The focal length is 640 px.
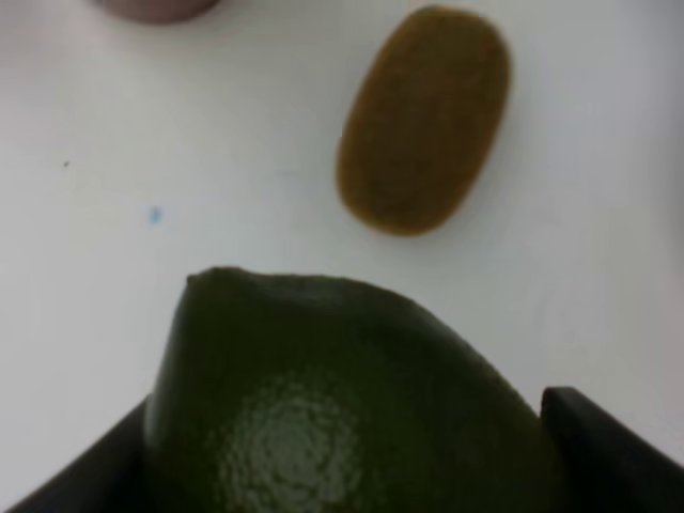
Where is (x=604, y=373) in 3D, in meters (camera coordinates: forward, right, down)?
(0.280, 0.113, 0.049)

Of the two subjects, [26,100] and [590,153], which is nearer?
[26,100]

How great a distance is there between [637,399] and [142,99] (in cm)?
24.0

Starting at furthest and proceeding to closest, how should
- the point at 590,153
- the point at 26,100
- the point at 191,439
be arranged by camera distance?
1. the point at 590,153
2. the point at 26,100
3. the point at 191,439

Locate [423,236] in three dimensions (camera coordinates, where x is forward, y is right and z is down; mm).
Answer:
(262, 34, -10)

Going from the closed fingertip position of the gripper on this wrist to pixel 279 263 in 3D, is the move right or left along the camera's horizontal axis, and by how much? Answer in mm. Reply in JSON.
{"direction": "left", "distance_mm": 29}

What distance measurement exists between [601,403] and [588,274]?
0.187 feet

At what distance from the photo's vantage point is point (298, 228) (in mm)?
257

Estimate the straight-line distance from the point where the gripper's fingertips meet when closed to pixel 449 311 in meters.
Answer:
0.153

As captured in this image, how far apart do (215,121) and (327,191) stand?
51mm

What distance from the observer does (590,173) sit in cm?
27.0

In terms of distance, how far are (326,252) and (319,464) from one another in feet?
0.611

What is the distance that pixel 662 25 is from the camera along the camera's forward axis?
0.266m

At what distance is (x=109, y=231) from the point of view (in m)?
0.247

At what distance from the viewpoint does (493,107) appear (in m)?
0.222

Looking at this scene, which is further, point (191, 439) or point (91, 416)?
point (91, 416)

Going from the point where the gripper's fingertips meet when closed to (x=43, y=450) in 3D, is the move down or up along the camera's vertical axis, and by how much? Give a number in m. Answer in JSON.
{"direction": "down", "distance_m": 0.042}

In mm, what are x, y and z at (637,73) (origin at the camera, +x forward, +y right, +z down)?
(267, 122, -77)

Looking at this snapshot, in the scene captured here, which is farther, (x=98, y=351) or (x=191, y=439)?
(x=98, y=351)

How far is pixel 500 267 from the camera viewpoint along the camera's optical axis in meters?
0.268

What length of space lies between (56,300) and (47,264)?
0.014 meters

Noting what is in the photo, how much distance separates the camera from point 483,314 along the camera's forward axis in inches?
10.60

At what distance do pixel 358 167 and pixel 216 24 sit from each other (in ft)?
0.261

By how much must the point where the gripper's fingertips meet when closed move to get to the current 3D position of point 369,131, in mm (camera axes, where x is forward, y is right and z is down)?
(105, 5, -75)

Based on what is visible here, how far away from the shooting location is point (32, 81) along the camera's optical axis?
239 mm

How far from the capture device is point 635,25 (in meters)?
0.265

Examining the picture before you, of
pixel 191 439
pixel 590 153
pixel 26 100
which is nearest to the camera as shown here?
pixel 191 439
